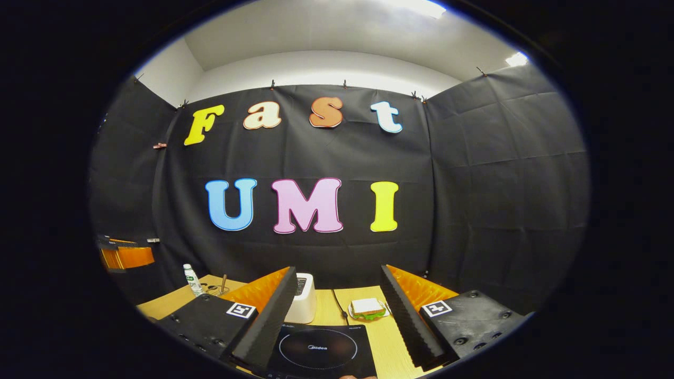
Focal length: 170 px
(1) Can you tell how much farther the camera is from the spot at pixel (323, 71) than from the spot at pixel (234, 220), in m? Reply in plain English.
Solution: It's 0.242 meters farther away.
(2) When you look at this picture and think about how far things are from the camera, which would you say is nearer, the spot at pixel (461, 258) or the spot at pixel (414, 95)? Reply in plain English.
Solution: The nearer one is the spot at pixel (461, 258).
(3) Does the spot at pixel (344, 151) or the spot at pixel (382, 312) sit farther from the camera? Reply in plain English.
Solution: Looks like the spot at pixel (344, 151).
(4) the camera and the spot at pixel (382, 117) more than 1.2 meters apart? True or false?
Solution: False
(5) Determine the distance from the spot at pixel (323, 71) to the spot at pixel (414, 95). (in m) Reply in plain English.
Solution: Roughly 0.755 meters.
